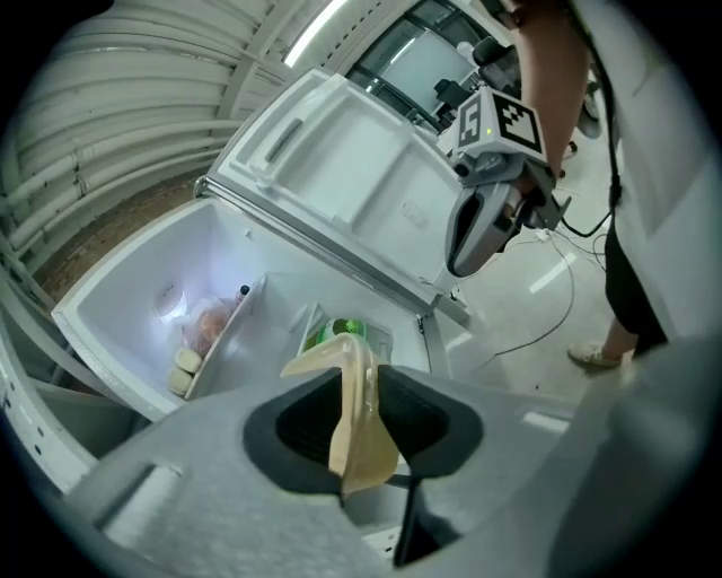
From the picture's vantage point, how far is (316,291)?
54.9cm

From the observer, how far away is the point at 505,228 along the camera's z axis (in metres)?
0.13

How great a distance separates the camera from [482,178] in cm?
14.3

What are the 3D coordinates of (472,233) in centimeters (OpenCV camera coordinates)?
(11.0, -5.4, 14.9)

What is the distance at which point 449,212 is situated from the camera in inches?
19.98

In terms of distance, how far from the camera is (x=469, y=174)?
0.15m

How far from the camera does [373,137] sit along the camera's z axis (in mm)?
385

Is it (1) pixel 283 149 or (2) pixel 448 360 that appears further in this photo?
(2) pixel 448 360

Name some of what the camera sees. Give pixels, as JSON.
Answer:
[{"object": "container", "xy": [359, 418]}]

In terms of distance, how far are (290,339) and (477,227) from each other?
77.3cm

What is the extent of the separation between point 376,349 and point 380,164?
0.57 m

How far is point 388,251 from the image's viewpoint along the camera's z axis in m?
0.48

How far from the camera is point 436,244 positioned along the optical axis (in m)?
0.52

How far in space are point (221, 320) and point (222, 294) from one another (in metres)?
0.33

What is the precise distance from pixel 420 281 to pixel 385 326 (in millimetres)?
236

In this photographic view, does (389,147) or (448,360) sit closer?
(389,147)

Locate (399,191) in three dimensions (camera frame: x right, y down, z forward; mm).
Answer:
(111, -277, 451)

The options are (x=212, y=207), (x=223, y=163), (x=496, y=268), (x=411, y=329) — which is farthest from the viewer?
(x=496, y=268)
